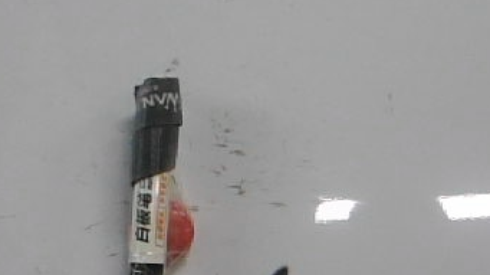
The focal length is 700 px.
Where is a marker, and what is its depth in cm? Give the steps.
Pixel: (157, 133)
Opposite edges: (130, 239), (167, 241)
Size in the image = √((167 - 130)² + (241 - 239)²) = 37 px
Actual size ≈ 1.6 cm
Distance from the camera = focal length · actual size / size in the image = 700 · 1.6 / 37 = 30.3 cm
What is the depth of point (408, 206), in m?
0.321
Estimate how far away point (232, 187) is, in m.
0.326
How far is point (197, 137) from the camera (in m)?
0.327
